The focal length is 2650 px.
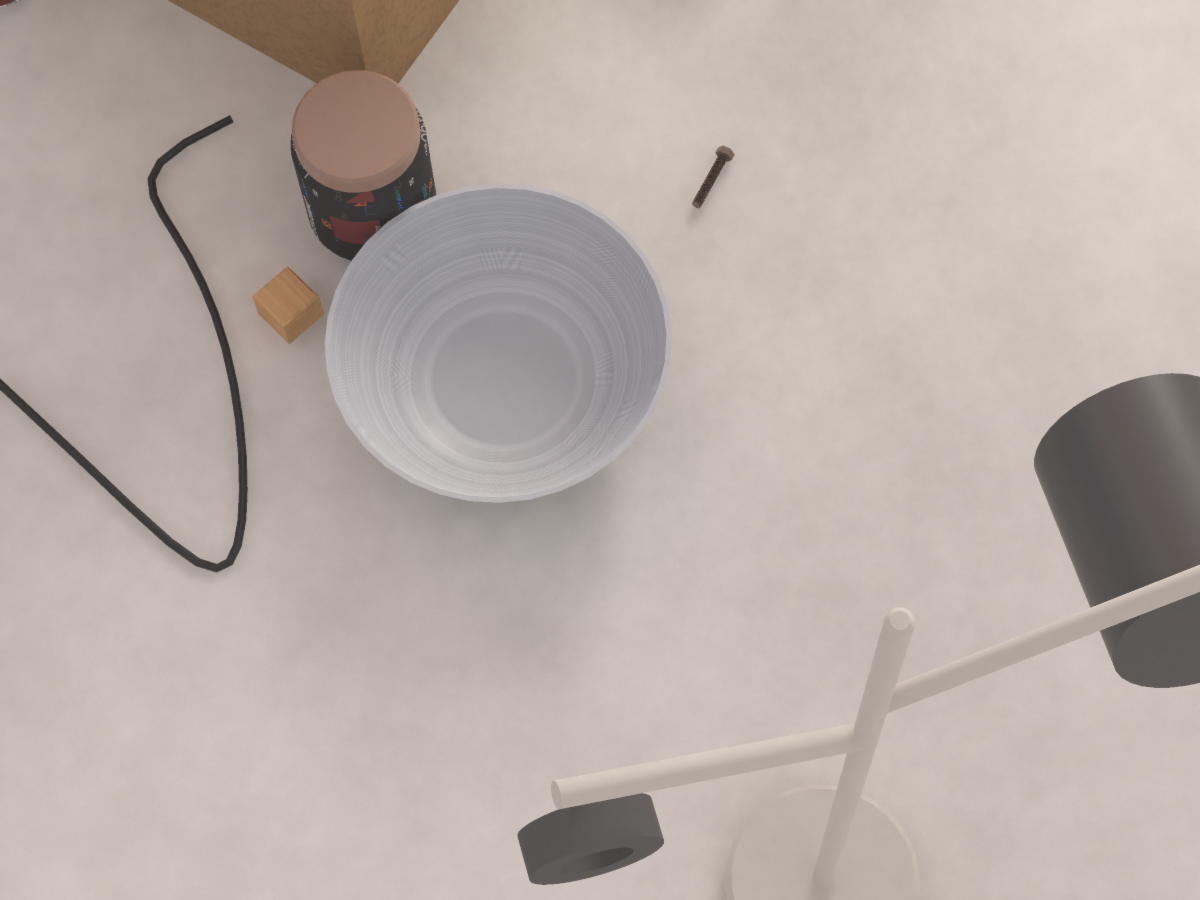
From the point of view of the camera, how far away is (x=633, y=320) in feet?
4.822

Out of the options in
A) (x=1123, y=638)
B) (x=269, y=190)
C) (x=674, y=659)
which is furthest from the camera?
(x=269, y=190)

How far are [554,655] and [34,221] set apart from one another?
0.401 meters

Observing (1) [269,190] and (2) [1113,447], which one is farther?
(1) [269,190]

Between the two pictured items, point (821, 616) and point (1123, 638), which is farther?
point (821, 616)

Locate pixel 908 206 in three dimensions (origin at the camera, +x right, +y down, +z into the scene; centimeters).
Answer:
(17.8, -14.0, 152.7)

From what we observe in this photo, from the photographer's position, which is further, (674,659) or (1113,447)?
(674,659)

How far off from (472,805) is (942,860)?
249mm

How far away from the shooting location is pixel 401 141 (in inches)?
56.37

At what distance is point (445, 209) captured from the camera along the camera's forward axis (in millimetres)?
1474

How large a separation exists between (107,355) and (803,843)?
18.87 inches

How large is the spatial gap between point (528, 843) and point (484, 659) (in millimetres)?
350

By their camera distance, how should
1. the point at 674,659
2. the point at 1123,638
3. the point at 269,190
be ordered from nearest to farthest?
the point at 1123,638 < the point at 674,659 < the point at 269,190

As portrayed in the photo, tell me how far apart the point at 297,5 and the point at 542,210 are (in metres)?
0.178

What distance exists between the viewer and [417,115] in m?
1.439

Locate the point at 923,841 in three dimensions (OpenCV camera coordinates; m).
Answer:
(0.170, 0.206, 1.394)

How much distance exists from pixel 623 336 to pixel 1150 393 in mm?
458

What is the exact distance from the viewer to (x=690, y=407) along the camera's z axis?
1484 millimetres

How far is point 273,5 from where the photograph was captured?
149.9 cm

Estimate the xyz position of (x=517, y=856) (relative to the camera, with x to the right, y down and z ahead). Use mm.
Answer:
(-43, 214, 1395)

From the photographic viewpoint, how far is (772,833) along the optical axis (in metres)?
1.383

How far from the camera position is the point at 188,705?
4.682 feet

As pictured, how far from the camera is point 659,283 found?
1.447 m
